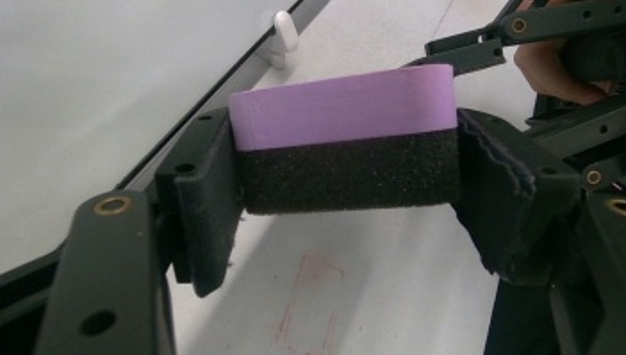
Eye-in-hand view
Q: Which has the larger depth value, pixel x=4, y=66 or pixel x=327, y=20?
A: Between pixel x=4, y=66 and pixel x=327, y=20, the object deeper in the scene is pixel x=327, y=20.
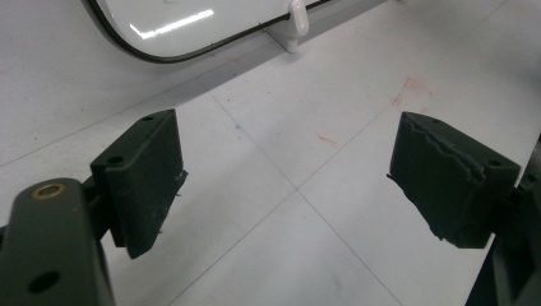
Q: Which has the larger depth value, pixel x=286, y=195 or pixel x=405, y=172?
A: Between pixel x=286, y=195 and pixel x=405, y=172, the object deeper in the scene is pixel x=286, y=195.
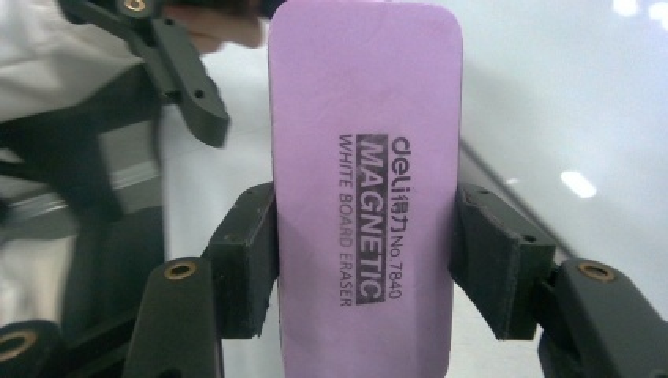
Q: Which has the larger depth value, pixel x=389, y=340 or pixel x=167, y=170?
A: Between pixel x=389, y=340 and pixel x=167, y=170, the object deeper in the scene is pixel x=167, y=170.
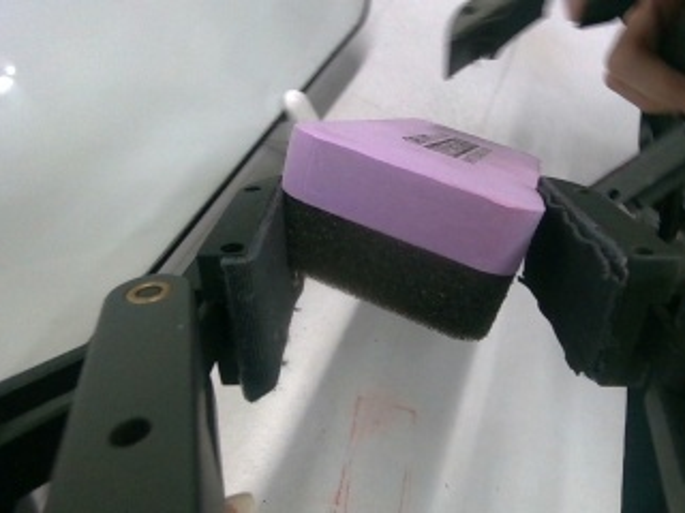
Q: Which has the larger depth value, pixel x=43, y=97 or pixel x=446, y=187?
A: Between pixel x=43, y=97 and pixel x=446, y=187, the object deeper in the scene is pixel x=43, y=97.
